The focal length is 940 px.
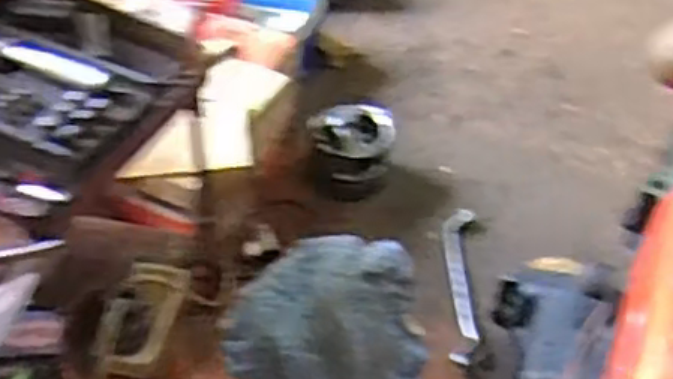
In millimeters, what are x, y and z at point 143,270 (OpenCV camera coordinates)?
(-156, 65, 772)

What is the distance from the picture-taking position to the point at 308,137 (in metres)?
1.11

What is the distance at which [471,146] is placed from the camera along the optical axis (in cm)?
118.2

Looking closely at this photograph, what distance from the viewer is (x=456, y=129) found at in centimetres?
120.5

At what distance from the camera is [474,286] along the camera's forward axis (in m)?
1.03

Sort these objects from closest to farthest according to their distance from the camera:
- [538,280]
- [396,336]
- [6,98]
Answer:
[6,98]
[396,336]
[538,280]

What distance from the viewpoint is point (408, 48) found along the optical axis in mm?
1354

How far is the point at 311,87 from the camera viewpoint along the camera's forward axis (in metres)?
1.25

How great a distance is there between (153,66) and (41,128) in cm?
12.8

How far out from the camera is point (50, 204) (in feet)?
1.97

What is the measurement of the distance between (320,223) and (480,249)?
0.18 meters

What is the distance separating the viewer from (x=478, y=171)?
1152 mm

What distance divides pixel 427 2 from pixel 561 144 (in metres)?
0.35

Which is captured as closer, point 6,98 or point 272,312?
point 6,98

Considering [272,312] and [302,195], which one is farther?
[302,195]

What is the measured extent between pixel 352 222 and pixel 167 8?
335 millimetres

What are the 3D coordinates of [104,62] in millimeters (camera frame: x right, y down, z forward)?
(-162, -89, 658)

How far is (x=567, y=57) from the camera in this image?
1.34 m

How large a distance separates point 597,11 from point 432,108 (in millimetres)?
352

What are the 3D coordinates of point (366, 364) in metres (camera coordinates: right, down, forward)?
(0.023, 0.131, 0.714)

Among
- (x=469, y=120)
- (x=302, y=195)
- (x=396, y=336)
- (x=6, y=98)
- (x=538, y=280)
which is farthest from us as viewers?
(x=469, y=120)

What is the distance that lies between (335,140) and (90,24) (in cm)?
44.0

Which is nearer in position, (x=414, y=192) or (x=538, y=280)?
(x=538, y=280)
